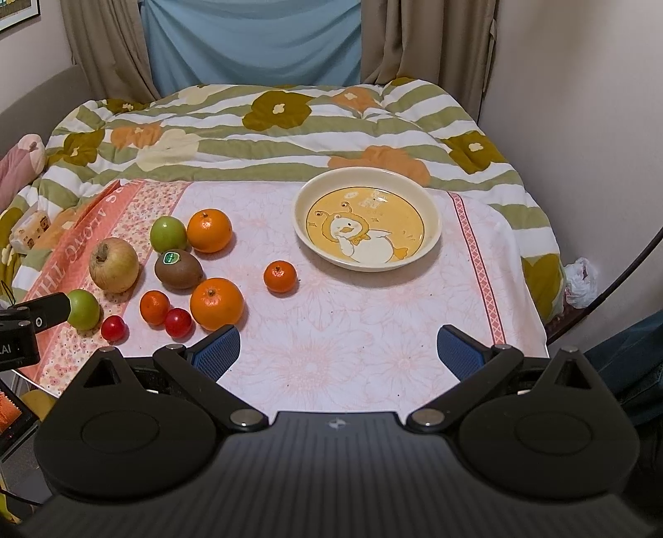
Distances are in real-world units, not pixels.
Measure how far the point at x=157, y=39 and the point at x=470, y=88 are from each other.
around 1649mm
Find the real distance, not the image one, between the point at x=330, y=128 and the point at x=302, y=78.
around 746mm
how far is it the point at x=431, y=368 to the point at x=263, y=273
around 222mm
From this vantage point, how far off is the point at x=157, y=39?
around 1128mm
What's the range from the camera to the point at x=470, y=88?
around 1256mm
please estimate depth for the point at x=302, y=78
around 1408mm
